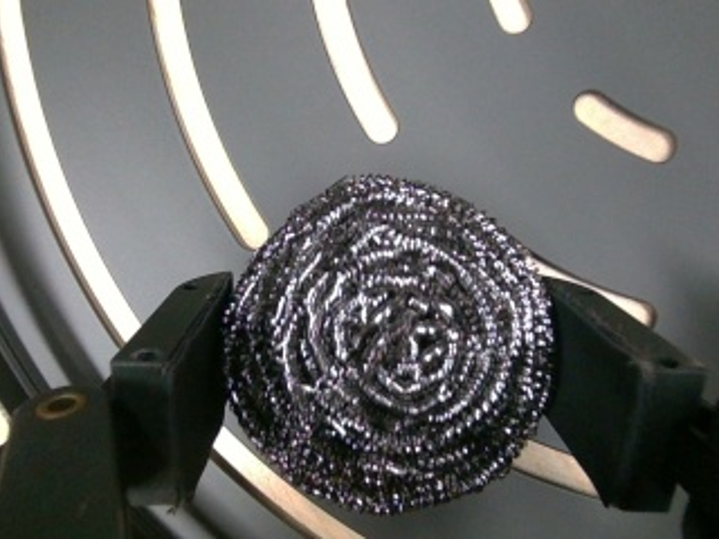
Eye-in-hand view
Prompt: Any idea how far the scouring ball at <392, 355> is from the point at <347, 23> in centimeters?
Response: About 8.9 centimetres.

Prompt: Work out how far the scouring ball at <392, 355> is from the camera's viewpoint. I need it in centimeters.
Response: About 6.7 centimetres.

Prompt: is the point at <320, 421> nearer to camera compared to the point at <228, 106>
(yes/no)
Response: Yes.

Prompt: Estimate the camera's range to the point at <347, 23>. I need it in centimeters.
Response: About 11.8 centimetres.

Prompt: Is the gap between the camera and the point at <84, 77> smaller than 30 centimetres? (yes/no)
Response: Yes.

